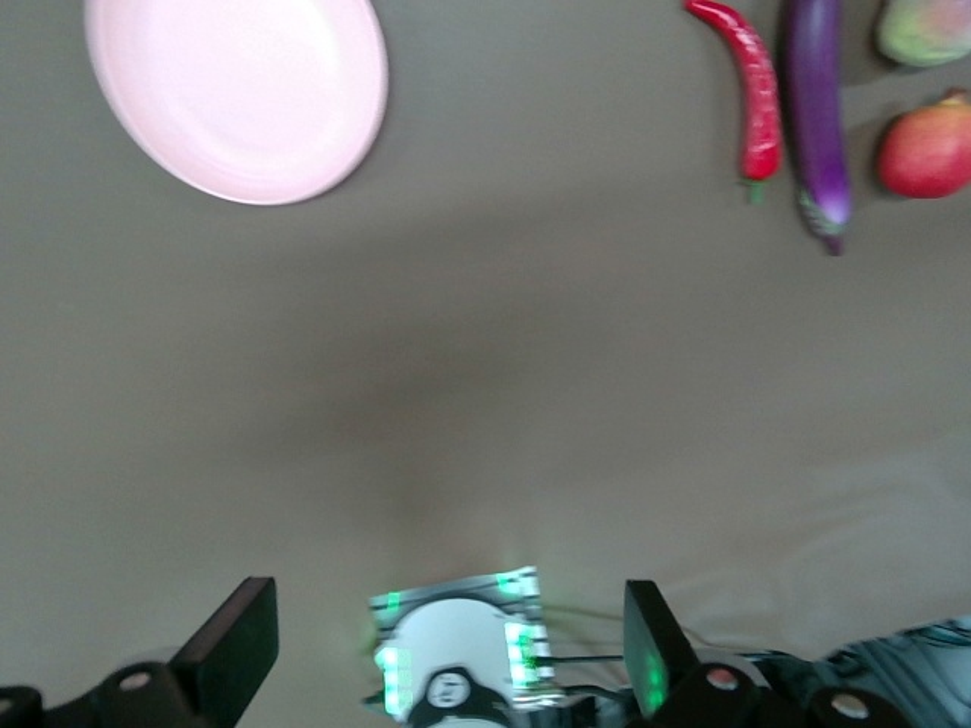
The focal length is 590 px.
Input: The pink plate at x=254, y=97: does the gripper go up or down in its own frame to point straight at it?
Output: up
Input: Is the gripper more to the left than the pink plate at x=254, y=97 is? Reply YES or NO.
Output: NO
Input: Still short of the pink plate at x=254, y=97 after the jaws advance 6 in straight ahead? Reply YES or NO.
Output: YES
